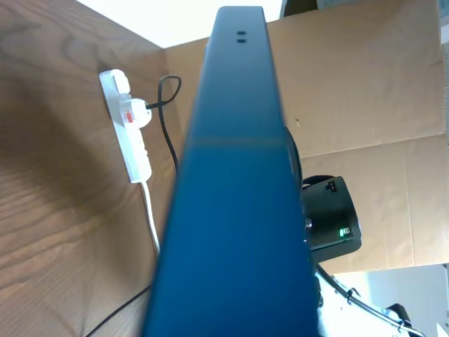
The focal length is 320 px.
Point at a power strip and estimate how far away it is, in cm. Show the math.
Location: (129, 113)
Opposite edges: (116, 70), (150, 176)
Size in pixels = sqrt((150 - 116)^2 + (176 - 70)^2) = 111 px
Real size ≈ 20.2 cm
Distance = focal length * real size / size in pixels = 320 * 20.2 / 111 = 58.2 cm
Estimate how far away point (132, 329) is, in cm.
51.5
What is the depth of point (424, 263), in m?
0.987
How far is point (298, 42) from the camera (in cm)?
89.6
